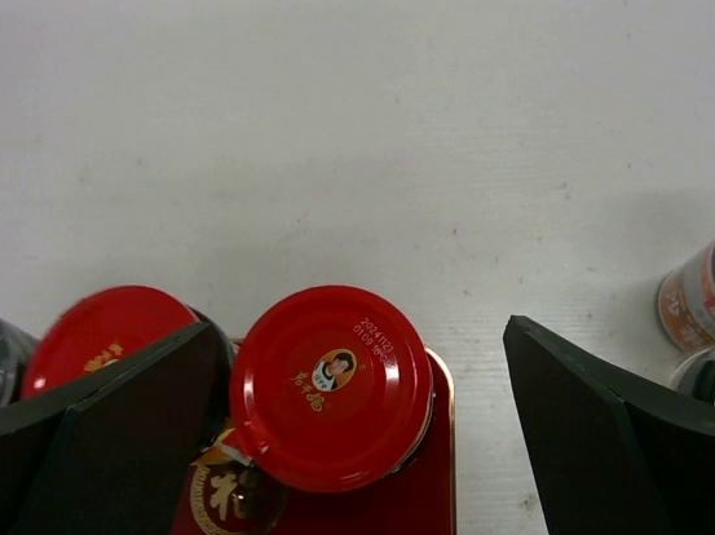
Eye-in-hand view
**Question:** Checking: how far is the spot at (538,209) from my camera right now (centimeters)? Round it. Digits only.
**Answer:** 32

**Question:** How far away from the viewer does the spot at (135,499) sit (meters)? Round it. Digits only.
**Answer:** 0.10

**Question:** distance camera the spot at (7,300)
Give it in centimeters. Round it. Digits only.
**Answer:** 35

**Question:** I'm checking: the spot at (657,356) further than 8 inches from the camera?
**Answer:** Yes.

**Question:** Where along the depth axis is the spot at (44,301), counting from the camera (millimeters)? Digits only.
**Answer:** 346

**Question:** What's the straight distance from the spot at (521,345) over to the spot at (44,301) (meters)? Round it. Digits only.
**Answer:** 0.33

